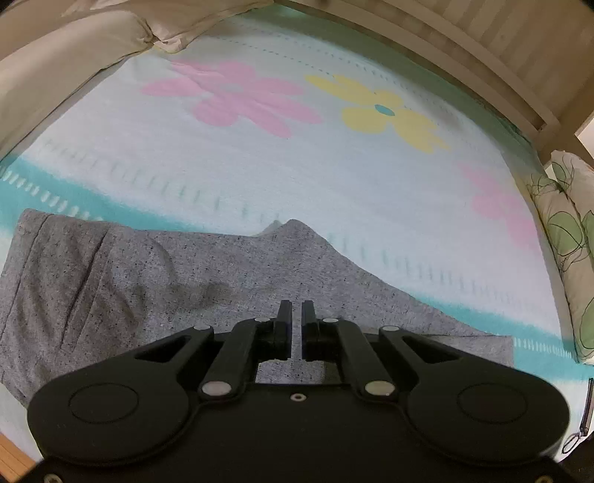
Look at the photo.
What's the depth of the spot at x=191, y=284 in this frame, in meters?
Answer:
~0.208 meters
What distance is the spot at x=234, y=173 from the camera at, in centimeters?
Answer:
~30.7 centimeters
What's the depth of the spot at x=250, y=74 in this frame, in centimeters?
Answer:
~44.5 centimeters
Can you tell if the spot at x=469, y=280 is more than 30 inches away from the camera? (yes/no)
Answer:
No
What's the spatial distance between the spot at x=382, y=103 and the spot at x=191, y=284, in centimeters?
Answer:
~57.2 centimeters
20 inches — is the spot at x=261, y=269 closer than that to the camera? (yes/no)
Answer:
Yes
